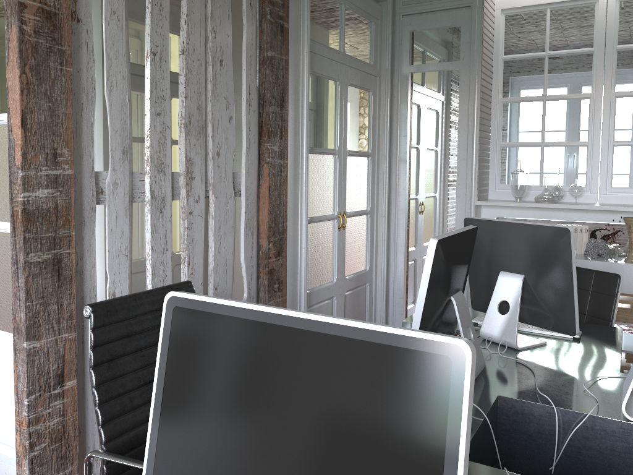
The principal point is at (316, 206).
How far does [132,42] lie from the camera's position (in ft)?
16.3

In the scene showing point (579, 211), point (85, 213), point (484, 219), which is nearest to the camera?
point (85, 213)

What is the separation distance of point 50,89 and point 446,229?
4.35m

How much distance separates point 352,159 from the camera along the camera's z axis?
3.69m

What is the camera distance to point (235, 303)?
2.61 feet

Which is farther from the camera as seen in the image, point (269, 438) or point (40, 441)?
point (40, 441)

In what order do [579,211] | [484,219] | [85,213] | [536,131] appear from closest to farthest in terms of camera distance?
1. [85,213]
2. [484,219]
3. [579,211]
4. [536,131]

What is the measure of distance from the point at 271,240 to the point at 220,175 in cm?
48

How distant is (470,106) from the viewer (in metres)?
3.79

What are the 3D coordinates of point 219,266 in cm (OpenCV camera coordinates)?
(-45, 28, 252)

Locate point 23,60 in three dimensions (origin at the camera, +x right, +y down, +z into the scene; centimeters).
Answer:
(-87, -43, 163)

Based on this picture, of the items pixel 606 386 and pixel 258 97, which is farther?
pixel 258 97

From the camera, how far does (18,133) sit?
1.63m

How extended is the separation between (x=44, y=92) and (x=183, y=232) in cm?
83

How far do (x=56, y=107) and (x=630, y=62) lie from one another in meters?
3.53

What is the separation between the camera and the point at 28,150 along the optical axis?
1.65m

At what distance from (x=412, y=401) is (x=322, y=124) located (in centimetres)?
277

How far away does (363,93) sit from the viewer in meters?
3.79

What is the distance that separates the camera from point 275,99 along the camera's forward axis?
277 cm

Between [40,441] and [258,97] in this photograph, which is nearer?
[40,441]

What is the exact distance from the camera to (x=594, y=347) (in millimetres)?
2129

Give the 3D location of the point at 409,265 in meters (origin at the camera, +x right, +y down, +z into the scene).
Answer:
(0.80, 0.50, 4.73)

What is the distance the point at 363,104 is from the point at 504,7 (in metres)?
1.29
